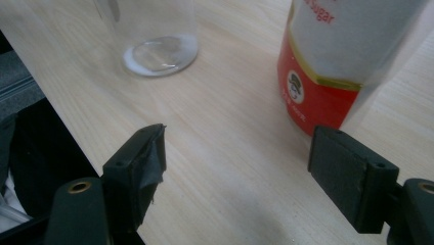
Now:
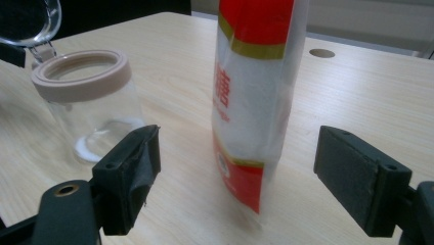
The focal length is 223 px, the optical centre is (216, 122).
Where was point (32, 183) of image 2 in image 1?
[84, 90]
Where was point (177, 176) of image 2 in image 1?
[232, 98]
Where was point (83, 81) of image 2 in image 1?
out of view
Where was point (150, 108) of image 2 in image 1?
[201, 24]
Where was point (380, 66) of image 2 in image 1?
out of view
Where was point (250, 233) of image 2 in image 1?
hidden
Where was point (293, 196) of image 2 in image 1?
[367, 135]
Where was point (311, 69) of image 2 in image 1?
out of view
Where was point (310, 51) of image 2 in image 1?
out of view
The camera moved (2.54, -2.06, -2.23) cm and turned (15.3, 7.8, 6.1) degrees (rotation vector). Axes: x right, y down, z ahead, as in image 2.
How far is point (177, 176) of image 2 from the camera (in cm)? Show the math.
Match in image 1: (232, 98)
Lens distortion: small
Corrected for the turn = (232, 98) rotated by (-15.3, -7.8, -6.1) degrees = (202, 158)
Parallax in x = 202 − 177 = 25 px
Pixels from centre = 202 − 216 = -14 px
Depth = (focal length × move right − pixels from centre × move ahead) ÷ parallax = (223 × 2.54 − (-14) × (-2.23)) ÷ 25 = (566.42 − 31.22) ÷ 25 = 535.2 ÷ 25 = 21.4 cm
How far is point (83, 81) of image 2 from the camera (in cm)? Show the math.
Match in image 1: out of view, so can't triangulate
Estimated depth ≈ 17.6 cm
